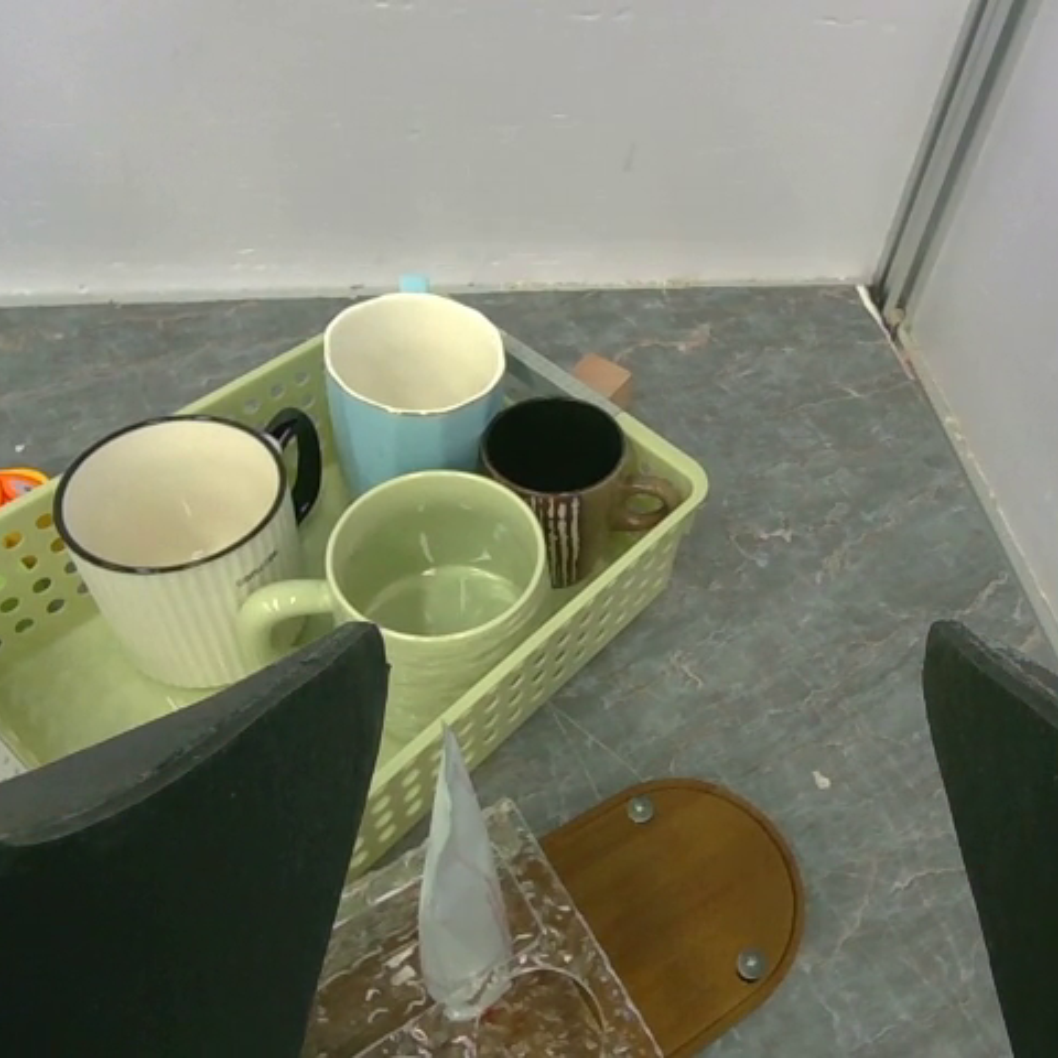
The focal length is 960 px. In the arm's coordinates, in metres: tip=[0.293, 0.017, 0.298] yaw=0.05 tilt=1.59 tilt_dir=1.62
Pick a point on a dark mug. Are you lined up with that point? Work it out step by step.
Dark mug: at (560, 461)
Going straight down, the gripper lands at: (594, 970)
Offset right in the image ≈ -0.025 m
Offset up in the image ≈ 0.244 m
Image right, in the arm's axes = (cos(yaw), sin(yaw)) = (cos(0.05), sin(0.05)) = (0.999, 0.050)
Image up, in the arm's axes = (-sin(yaw), cos(yaw)) = (-0.050, 0.999)
Move = offset right * image right + offset up * image up = -0.025 * (0.999, 0.050) + 0.244 * (-0.050, 0.999) = (-0.037, 0.243) m
Goal = tip + move = (0.293, 0.017) + (-0.037, 0.243) = (0.256, 0.260) m
Length of the move = sqrt((-0.037)^2 + 0.243^2) = 0.246 m
Lined up (within 0.02 m)? 0.246 >= 0.02, so no
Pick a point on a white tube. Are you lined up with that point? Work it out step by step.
White tube: at (459, 884)
Going straight down, the gripper lands at: (594, 970)
Offset right in the image ≈ -0.039 m
Offset up in the image ≈ 0.010 m
Image right, in the arm's axes = (cos(yaw), sin(yaw)) = (cos(0.05), sin(0.05)) = (0.999, 0.050)
Image up, in the arm's axes = (-sin(yaw), cos(yaw)) = (-0.050, 0.999)
Move = offset right * image right + offset up * image up = -0.039 * (0.999, 0.050) + 0.010 * (-0.050, 0.999) = (-0.039, 0.008) m
Goal = tip + move = (0.293, 0.017) + (-0.039, 0.008) = (0.254, 0.025) m
Length of the move = sqrt((-0.039)^2 + 0.008^2) = 0.040 m
Lined up (within 0.02 m)? 0.040 >= 0.02, so no
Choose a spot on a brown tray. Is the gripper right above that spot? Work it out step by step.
Brown tray: at (682, 893)
Going straight down, the gripper lands at: (594, 970)
Offset right in the image ≈ 0.038 m
Offset up in the image ≈ 0.053 m
Image right, in the arm's axes = (cos(yaw), sin(yaw)) = (cos(0.05), sin(0.05)) = (0.999, 0.050)
Image up, in the arm's axes = (-sin(yaw), cos(yaw)) = (-0.050, 0.999)
Move = offset right * image right + offset up * image up = 0.038 * (0.999, 0.050) + 0.053 * (-0.050, 0.999) = (0.035, 0.055) m
Goal = tip + move = (0.293, 0.017) + (0.035, 0.055) = (0.328, 0.072) m
Length of the move = sqrt(0.035^2 + 0.055^2) = 0.065 m
Lined up (within 0.02 m)? 0.065 >= 0.02, so no
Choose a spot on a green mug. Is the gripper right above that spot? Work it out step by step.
Green mug: at (437, 569)
Going straight down, the gripper lands at: (594, 970)
Offset right in the image ≈ -0.083 m
Offset up in the image ≈ 0.206 m
Image right, in the arm's axes = (cos(yaw), sin(yaw)) = (cos(0.05), sin(0.05)) = (0.999, 0.050)
Image up, in the arm's axes = (-sin(yaw), cos(yaw)) = (-0.050, 0.999)
Move = offset right * image right + offset up * image up = -0.083 * (0.999, 0.050) + 0.206 * (-0.050, 0.999) = (-0.093, 0.202) m
Goal = tip + move = (0.293, 0.017) + (-0.093, 0.202) = (0.200, 0.219) m
Length of the move = sqrt((-0.093)^2 + 0.202^2) = 0.222 m
Lined up (within 0.02 m)? 0.222 >= 0.02, so no
